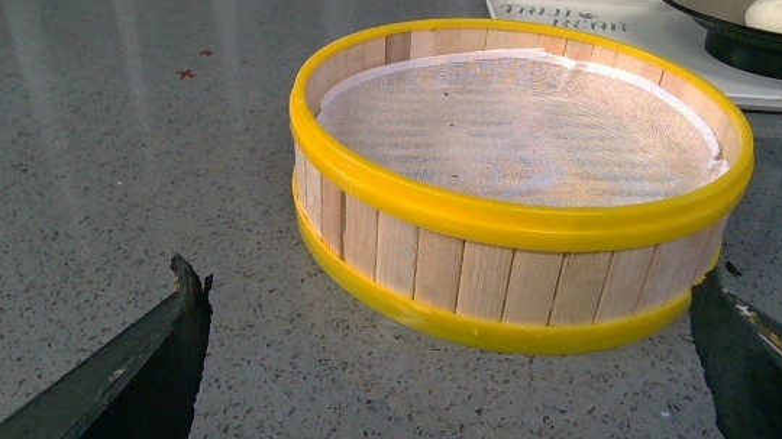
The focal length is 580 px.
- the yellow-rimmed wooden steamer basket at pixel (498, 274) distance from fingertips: 112 millimeters
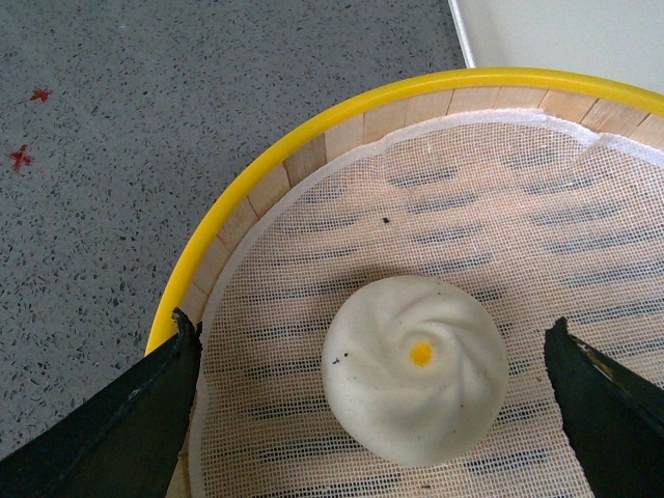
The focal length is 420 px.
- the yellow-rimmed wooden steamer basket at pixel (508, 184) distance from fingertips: 107 millimeters
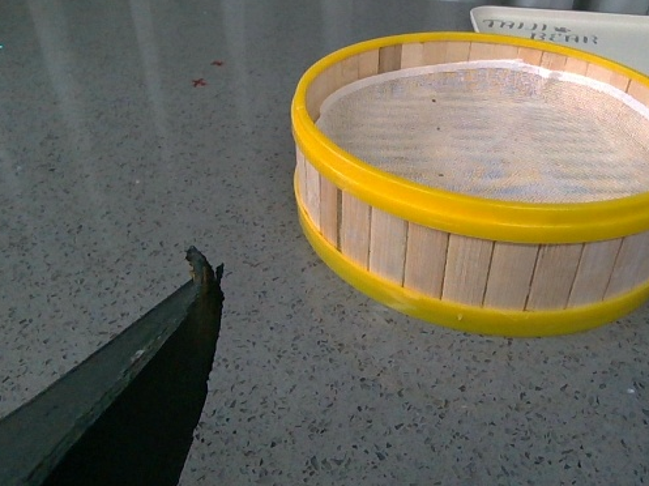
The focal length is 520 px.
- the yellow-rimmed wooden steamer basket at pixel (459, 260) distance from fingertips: 111 millimeters
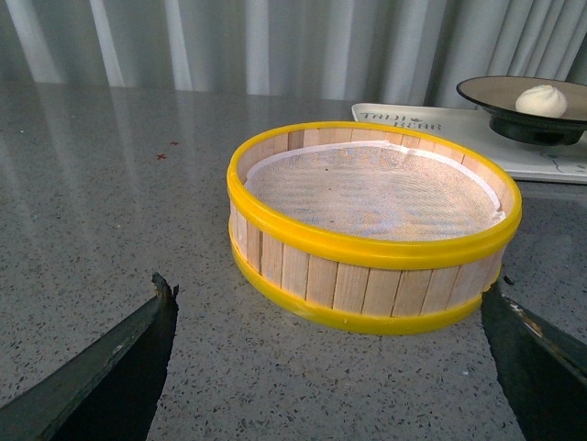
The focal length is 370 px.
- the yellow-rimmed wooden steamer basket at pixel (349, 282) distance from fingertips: 111 millimeters
